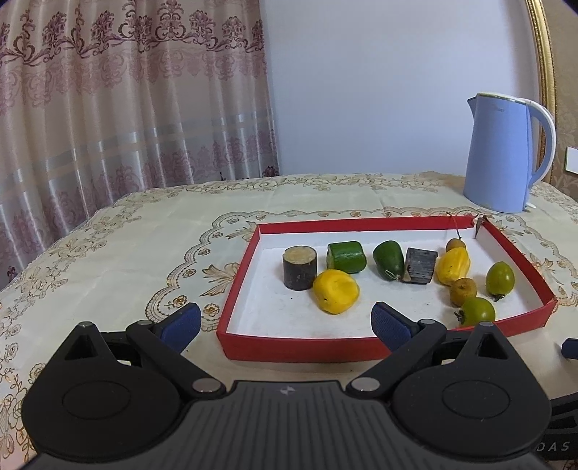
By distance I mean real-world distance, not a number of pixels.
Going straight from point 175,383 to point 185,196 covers sixty centimetres.
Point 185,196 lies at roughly sixty centimetres from the camera.
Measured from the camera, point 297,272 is twenty-six centimetres away.
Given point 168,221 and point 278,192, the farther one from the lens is point 278,192.
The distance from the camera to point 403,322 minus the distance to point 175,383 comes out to five centimetres.
